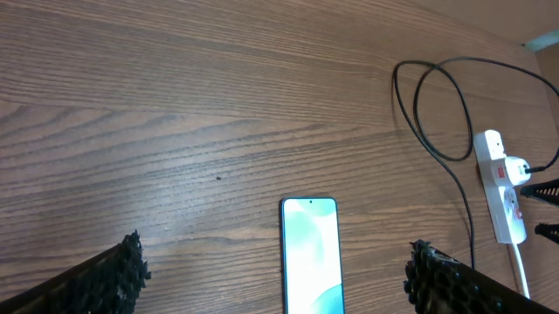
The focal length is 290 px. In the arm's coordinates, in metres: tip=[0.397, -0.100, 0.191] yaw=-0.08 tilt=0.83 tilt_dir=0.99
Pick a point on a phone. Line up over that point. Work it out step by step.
Phone: pixel (313, 287)
Spot straight below the gripper: (180, 239)
Offset right in the image ≈ 0.144 m
Offset up in the image ≈ -0.052 m
Image right, in the arm's axes = (cos(yaw), sin(yaw)) = (cos(-0.08), sin(-0.08)) = (0.997, -0.080)
Image up, in the arm's axes = (-sin(yaw), cos(yaw)) = (0.080, 0.997)
Move = offset right · image right + offset up · image up = 0.144 · (0.997, -0.080) + (-0.052) · (0.080, 0.997) = (0.139, -0.063) m
Goal = tip + move = (0.397, -0.100) + (0.139, -0.063) = (0.536, -0.163) m
Length of the move = √(0.139² + (-0.063)²) = 0.153 m
Lined up already (within 0.02 m)? 0.153 ≥ 0.02, so no
